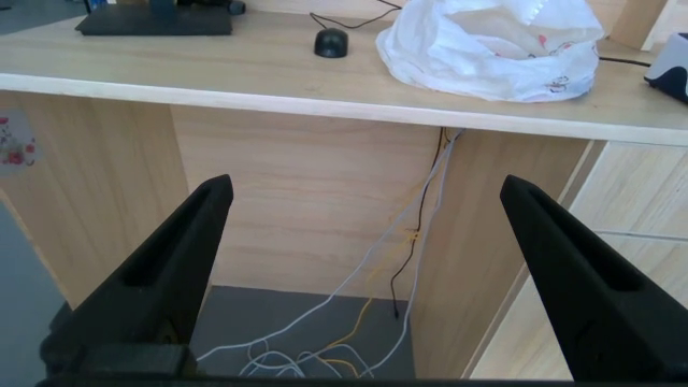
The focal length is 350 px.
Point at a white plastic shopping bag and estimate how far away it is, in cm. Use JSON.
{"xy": [484, 49], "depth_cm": 32.5}
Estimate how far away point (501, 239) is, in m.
0.588
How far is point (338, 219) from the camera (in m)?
1.026
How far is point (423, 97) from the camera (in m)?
0.398
